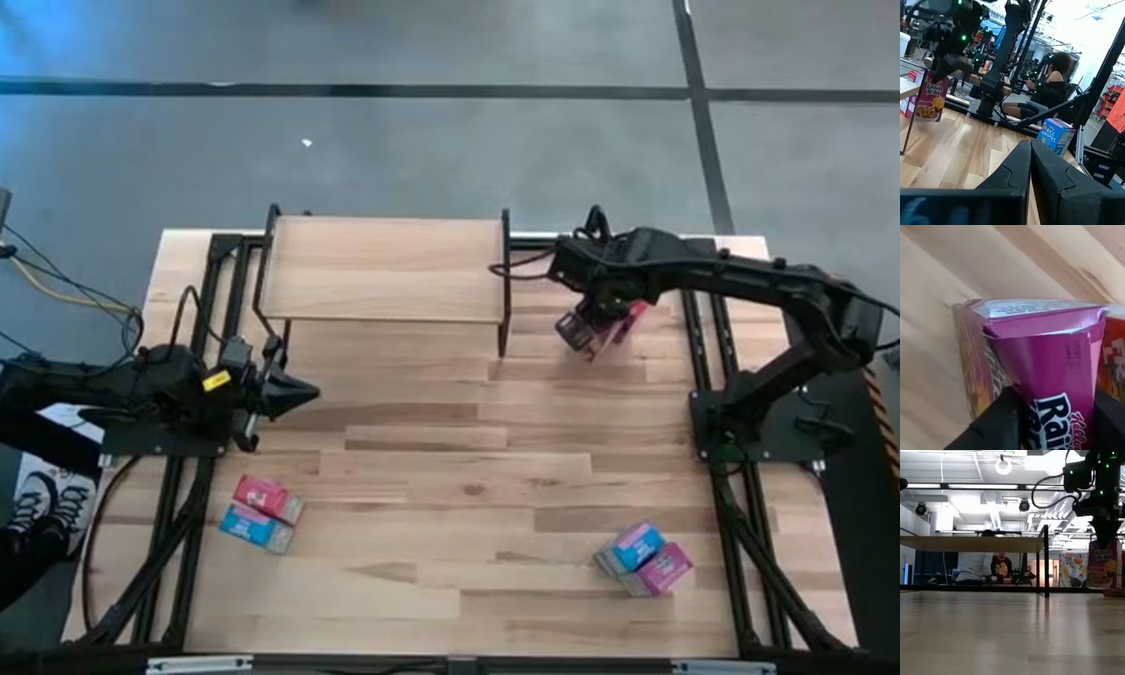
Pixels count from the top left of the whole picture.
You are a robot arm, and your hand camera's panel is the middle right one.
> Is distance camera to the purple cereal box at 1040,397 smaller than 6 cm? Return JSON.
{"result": false}
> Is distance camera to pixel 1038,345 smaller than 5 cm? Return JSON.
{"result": false}
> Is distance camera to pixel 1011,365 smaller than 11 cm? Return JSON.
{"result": true}
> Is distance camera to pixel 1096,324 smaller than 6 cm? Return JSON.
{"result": false}
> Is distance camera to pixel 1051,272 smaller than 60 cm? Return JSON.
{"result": true}
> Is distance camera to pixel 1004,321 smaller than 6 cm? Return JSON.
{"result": false}
